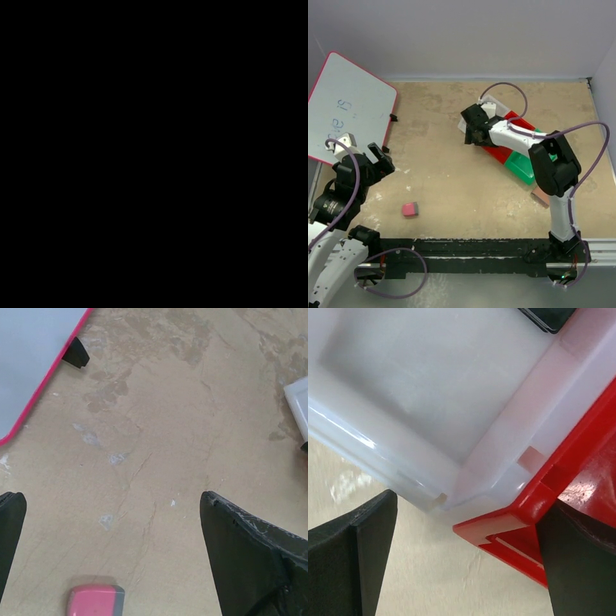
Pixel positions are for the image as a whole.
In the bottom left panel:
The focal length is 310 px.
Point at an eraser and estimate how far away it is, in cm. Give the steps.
Position in the image: (96, 601)
Edges: (68, 599), (124, 599)
Apparent span = 124 − 68 = 56 px
Physical span ≈ 5.5 cm
Depth = focal length × physical span / apparent span = 310 × 5.5 / 56 = 30.4 cm
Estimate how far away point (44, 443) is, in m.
0.323
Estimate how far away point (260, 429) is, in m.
0.435
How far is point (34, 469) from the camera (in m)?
0.315
